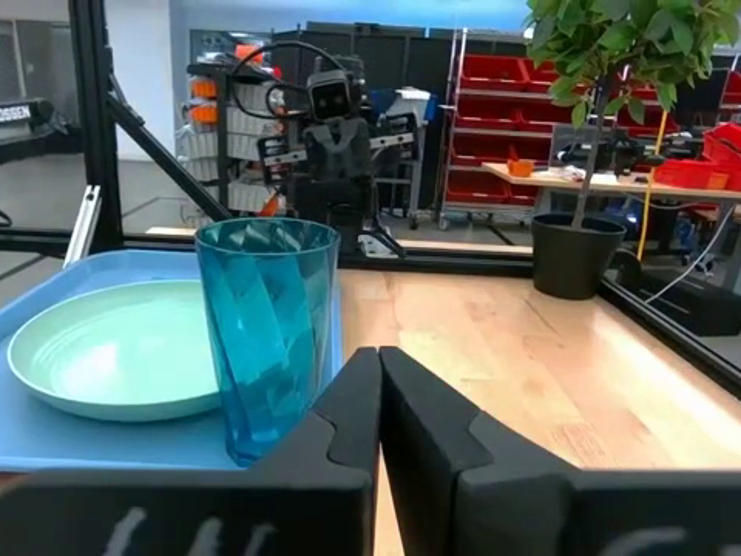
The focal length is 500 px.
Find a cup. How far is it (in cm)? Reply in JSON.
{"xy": [267, 257], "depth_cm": 26.9}
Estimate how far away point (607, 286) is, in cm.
66.4
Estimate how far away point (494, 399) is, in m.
0.43
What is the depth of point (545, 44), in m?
0.58
